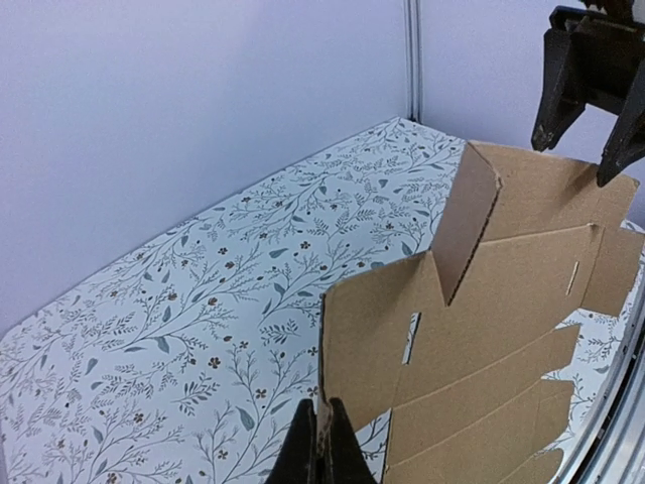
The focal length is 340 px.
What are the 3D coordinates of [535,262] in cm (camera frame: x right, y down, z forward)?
(12.9, 1.5, 17.7)

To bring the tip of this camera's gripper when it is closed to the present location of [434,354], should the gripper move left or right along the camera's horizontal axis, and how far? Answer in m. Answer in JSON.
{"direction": "right", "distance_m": 0.060}

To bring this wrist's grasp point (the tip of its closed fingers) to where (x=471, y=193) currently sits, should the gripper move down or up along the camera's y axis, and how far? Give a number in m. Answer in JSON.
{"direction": "up", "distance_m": 0.068}

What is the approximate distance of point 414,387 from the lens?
16.7 centimetres

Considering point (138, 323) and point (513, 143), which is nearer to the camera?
point (138, 323)

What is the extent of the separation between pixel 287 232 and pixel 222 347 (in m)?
0.233

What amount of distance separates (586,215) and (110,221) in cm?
67.3

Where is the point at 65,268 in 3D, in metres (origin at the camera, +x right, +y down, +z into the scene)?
(-0.479, 0.060, 0.524)

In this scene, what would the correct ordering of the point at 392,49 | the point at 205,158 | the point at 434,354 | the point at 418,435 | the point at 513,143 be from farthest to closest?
the point at 392,49 → the point at 513,143 → the point at 205,158 → the point at 418,435 → the point at 434,354

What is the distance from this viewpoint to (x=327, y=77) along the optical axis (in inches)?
27.48

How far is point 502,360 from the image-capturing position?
20.9 cm

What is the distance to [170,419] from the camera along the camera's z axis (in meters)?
0.352

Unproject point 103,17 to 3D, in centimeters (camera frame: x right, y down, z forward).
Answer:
(-33.2, -33.6, 38.1)

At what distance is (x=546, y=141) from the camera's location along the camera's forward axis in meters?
0.170

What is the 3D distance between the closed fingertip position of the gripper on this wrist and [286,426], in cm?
29.5

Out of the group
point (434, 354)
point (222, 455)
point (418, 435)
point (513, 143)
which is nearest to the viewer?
point (434, 354)

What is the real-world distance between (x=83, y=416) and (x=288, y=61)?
0.708m

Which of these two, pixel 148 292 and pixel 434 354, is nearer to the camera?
pixel 434 354

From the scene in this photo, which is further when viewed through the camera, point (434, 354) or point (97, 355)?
point (97, 355)

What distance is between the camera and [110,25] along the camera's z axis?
39.5 centimetres

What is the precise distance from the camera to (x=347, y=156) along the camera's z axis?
2.467 feet

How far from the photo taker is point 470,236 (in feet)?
0.375

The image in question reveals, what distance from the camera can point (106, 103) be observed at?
1.490ft

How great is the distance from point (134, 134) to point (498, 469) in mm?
680

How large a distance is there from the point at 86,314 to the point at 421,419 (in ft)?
1.843

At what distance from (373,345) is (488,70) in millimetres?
777

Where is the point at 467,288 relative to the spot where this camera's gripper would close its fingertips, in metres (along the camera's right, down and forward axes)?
(0.071, -0.027, 0.062)
